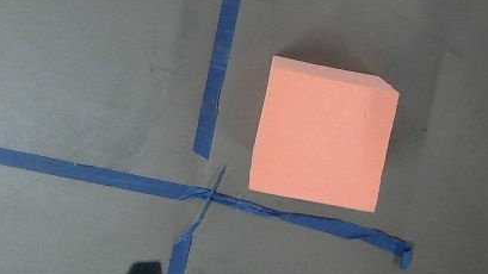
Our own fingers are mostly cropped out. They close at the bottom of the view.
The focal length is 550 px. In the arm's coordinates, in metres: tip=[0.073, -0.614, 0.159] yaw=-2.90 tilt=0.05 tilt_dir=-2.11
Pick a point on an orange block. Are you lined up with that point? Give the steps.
Orange block: at (325, 126)
Spot straight below the gripper: (306, 179)
Error right in the image ~ 0.009 m
Error up in the image ~ 0.025 m
Image right, in the arm's axes = (cos(yaw), sin(yaw)) = (cos(-2.90), sin(-2.90)) = (-0.971, -0.239)
Image up, in the arm's axes = (-sin(yaw), cos(yaw)) = (0.239, -0.971)
Move = error right * image right + error up * image up = 0.009 * (-0.971, -0.239) + 0.025 * (0.239, -0.971) = (-0.003, -0.026) m
New position = tip + move = (0.073, -0.614) + (-0.003, -0.026) = (0.070, -0.640) m
Distance to move = sqrt((-0.003)**2 + (-0.026)**2) = 0.026 m
Lined up (within 0.02 m)? 0.026 >= 0.02, so no
